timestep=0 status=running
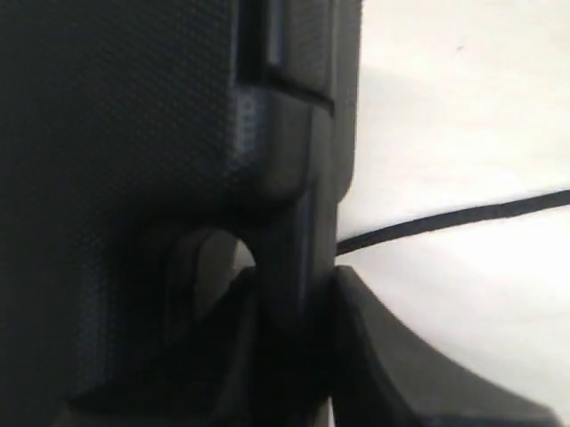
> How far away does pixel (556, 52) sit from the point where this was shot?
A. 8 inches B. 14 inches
A
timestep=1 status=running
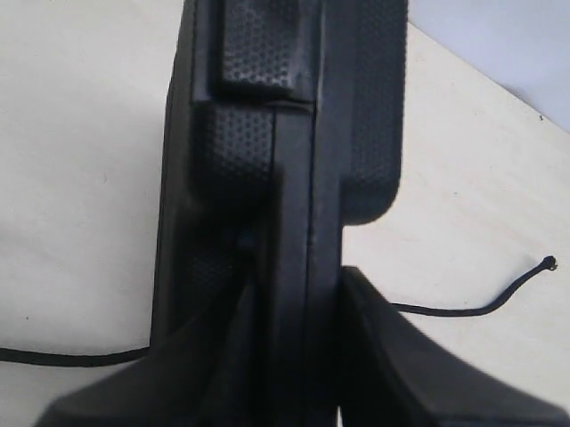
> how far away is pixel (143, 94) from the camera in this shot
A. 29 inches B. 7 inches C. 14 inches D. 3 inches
C
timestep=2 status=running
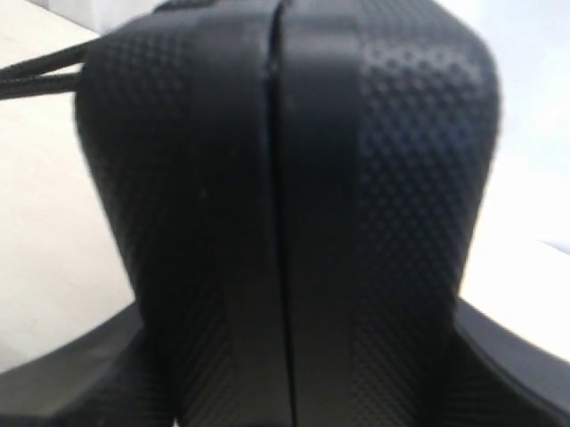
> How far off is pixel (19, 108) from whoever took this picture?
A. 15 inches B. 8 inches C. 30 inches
A
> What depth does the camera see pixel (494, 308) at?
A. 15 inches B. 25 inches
A
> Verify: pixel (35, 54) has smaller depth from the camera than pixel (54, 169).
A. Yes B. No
B
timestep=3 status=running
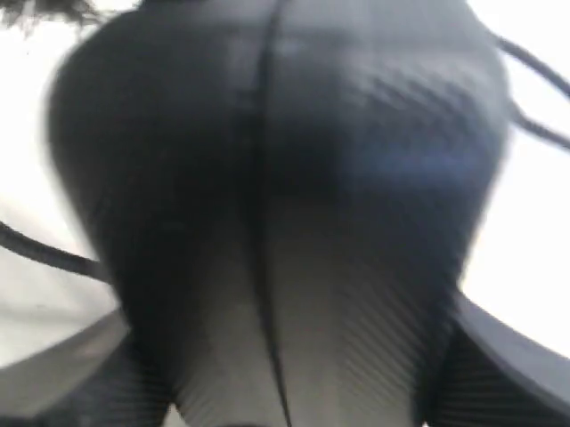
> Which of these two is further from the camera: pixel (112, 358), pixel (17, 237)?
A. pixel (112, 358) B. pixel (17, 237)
B
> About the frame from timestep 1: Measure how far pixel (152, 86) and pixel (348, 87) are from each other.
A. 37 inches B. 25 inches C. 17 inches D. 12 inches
D
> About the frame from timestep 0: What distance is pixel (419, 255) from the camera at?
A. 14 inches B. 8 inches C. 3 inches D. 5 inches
B
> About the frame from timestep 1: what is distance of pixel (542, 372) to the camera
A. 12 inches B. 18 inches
B
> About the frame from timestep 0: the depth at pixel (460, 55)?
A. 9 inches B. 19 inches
A
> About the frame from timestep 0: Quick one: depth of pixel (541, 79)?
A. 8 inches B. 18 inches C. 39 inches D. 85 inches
A
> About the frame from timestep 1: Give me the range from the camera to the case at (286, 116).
4 inches
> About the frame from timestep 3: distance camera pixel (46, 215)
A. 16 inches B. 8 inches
B
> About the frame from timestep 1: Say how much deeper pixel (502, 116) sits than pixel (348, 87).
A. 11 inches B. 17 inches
B
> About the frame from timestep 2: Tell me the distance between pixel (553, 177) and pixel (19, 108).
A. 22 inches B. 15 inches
A
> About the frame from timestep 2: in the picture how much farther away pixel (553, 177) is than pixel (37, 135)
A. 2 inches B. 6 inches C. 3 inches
B
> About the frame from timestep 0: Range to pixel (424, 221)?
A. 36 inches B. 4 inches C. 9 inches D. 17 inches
C
